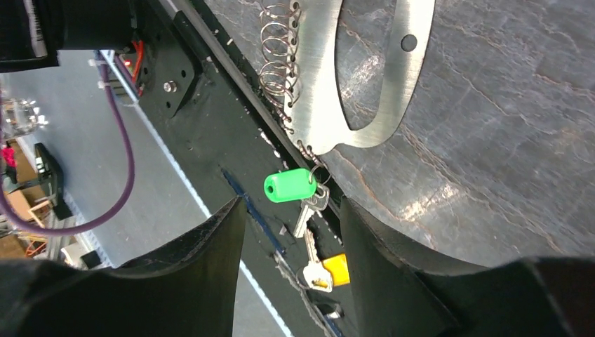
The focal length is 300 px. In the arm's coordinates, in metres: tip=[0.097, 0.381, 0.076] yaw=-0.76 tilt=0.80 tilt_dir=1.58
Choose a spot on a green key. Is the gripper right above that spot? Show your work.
Green key: at (290, 186)
Where the gripper would land: (349, 169)
Offset right in the picture: about -0.044 m
Offset up in the picture: about -0.021 m
Picture right, in the arm's axes = (cos(yaw), sin(yaw)) = (cos(-0.76), sin(-0.76)) = (0.725, -0.689)
Picture up, in the arm's axes = (-sin(yaw), cos(yaw)) = (0.689, 0.725)
Move = offset right * picture right + offset up * picture up = -0.044 * (0.725, -0.689) + (-0.021) * (0.689, 0.725) = (-0.046, 0.015) m
Target = tip + move = (0.097, 0.381) + (-0.046, 0.015) = (0.051, 0.396) m
Distance to move = sqrt((-0.046)^2 + 0.015^2) = 0.048 m
Lined up (within 0.02 m)? 0.048 >= 0.02, so no
